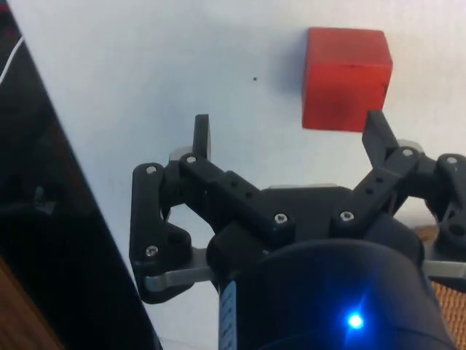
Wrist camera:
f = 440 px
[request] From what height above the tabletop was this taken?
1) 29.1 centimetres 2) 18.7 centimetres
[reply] 1) 29.1 centimetres
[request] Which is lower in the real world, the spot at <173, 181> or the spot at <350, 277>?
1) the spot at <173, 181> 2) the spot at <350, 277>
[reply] 1) the spot at <173, 181>
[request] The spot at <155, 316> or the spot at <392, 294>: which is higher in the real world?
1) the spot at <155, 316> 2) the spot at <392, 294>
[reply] 2) the spot at <392, 294>
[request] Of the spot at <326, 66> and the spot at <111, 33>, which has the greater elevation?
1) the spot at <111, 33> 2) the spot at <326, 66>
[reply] 2) the spot at <326, 66>
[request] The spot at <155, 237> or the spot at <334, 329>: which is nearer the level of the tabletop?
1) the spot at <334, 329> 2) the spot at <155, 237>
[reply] 2) the spot at <155, 237>
